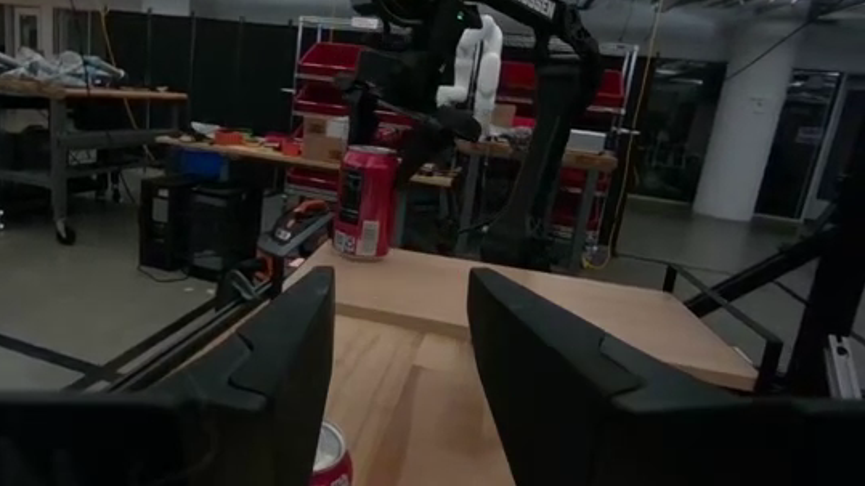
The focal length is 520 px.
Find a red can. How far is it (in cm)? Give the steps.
Location: (363, 222)
Opposite edges: (359, 258), (373, 146)
Apparent size = √((373 - 359)² + (258 - 146)²) = 113 px
Physical size ≈ 12.2 cm
Depth = focal length × physical size / apparent size = 520 × 12.2 / 113 = 56.1 cm
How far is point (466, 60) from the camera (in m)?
2.527
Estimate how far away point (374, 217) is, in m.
0.565
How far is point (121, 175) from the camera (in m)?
4.037
